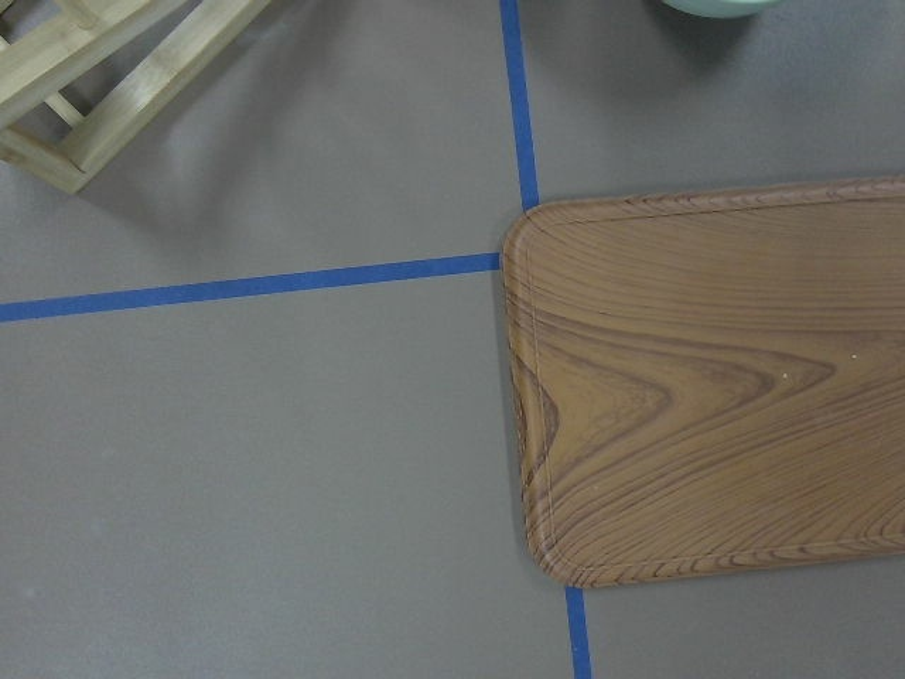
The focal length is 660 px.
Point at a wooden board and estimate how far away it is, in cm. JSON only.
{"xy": [707, 384], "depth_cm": 37.0}
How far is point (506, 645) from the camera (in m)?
0.375
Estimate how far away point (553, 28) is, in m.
0.383
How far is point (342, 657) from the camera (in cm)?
37.2
